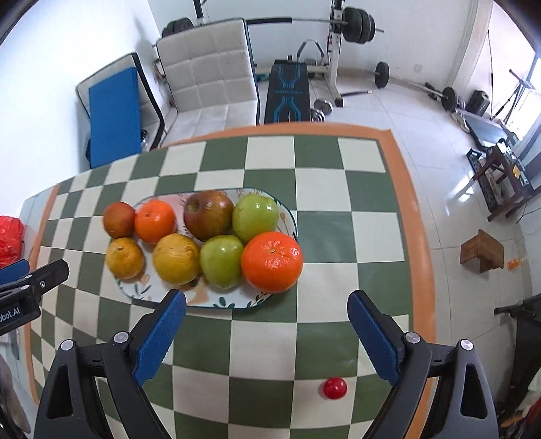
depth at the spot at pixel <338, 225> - 11.2 inches
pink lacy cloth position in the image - Pink lacy cloth not found
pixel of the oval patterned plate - <155, 290>
